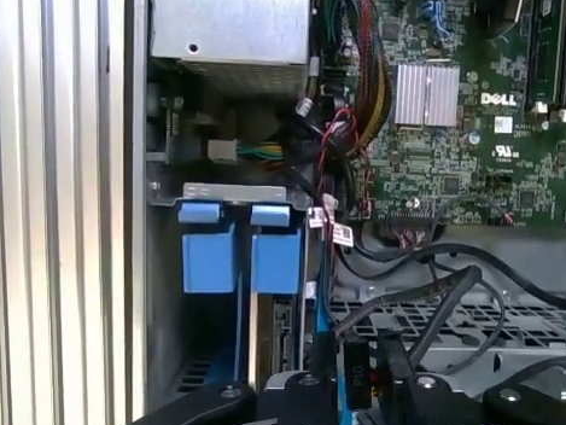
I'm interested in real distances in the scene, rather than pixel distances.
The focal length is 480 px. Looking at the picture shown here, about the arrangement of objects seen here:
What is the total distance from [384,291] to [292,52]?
0.222m

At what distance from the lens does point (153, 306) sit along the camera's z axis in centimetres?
22.8

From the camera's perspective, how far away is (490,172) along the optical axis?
0.339 m

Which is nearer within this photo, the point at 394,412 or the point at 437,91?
the point at 394,412

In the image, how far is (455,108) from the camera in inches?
12.86

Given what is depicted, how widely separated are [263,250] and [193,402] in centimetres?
10.6

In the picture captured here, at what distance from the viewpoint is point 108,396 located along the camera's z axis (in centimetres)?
37.9

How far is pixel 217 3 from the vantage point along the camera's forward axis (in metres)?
0.189

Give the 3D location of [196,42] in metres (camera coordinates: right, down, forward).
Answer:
(-0.034, -0.067, 0.191)

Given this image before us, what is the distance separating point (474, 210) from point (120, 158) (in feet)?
0.867

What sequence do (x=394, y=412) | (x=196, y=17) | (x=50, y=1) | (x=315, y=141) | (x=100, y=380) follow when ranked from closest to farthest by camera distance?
(x=394, y=412)
(x=196, y=17)
(x=315, y=141)
(x=50, y=1)
(x=100, y=380)

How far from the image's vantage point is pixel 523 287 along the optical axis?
343 mm

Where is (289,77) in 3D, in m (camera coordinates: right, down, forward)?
(0.003, -0.062, 0.221)

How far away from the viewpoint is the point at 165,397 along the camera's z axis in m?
0.254

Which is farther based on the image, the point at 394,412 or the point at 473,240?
the point at 473,240

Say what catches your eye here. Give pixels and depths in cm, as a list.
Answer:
- perforated cage (513, 327): 30.5 cm
- green motherboard (502, 104): 33.1 cm

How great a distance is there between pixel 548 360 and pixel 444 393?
6.85 inches

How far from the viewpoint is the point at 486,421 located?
10.6cm
